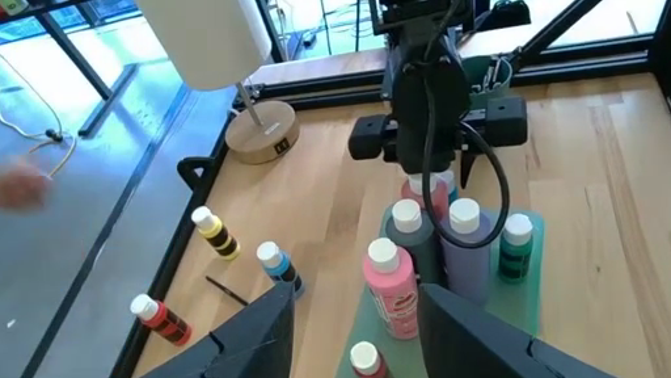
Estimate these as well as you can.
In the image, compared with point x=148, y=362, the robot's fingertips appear higher.
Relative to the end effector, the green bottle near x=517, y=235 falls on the right.
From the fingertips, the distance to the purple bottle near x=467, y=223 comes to 31.1 cm.
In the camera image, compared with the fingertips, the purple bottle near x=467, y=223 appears higher.
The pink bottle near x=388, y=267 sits 29.4 cm from the gripper's fingertips.
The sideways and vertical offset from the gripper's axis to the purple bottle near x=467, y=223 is 12.9 cm to the right and 7.5 cm down.
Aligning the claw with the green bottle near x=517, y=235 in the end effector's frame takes 19.7 cm to the right and 10.1 cm down.
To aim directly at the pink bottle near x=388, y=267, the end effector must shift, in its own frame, down.
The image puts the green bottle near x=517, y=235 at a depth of 43.7 cm.
